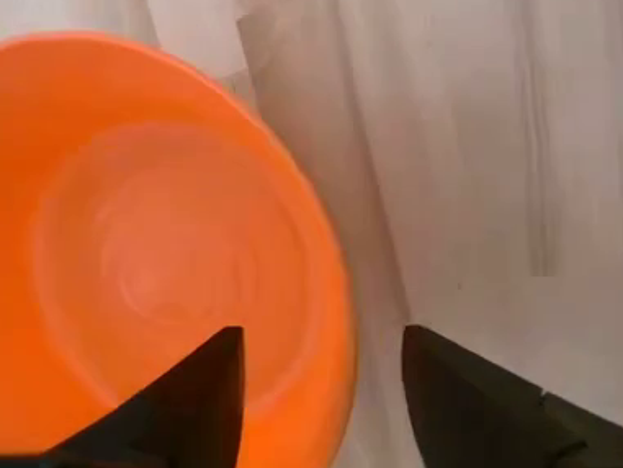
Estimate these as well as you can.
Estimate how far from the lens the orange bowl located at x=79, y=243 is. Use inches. 5.8 inches
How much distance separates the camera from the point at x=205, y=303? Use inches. 5.7 inches
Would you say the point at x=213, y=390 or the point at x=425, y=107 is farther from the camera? The point at x=425, y=107
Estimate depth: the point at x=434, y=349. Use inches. 3.7 inches
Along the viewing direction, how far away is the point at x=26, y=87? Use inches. 4.4 inches
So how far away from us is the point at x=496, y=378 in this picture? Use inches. 3.2 inches
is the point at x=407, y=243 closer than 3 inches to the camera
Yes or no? No
